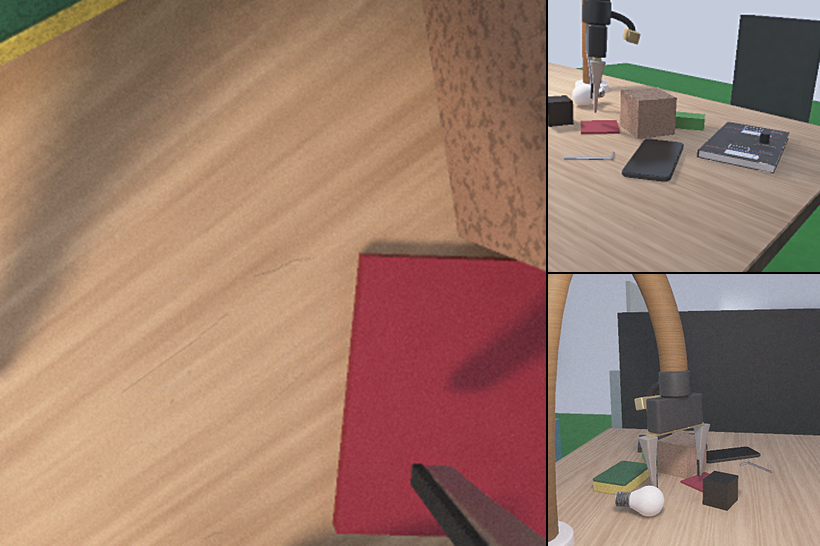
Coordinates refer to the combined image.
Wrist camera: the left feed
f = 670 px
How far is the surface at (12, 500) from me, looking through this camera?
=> 6.5 inches.
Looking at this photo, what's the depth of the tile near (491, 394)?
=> 6.8 inches.
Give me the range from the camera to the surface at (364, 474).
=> 6.8 inches.
